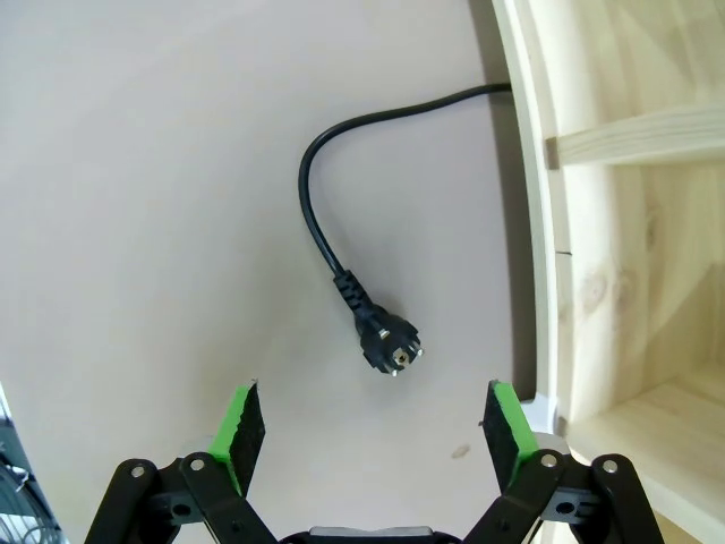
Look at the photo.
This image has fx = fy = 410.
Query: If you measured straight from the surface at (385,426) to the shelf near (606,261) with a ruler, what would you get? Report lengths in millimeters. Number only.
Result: 191
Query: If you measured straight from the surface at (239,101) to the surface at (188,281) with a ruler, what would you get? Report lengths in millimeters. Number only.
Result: 121
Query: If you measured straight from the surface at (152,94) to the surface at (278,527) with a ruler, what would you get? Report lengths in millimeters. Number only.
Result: 329
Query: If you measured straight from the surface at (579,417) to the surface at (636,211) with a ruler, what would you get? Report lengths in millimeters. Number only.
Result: 146
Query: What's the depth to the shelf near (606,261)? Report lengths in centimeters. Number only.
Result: 23.2
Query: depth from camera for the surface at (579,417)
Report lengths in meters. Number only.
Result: 0.242
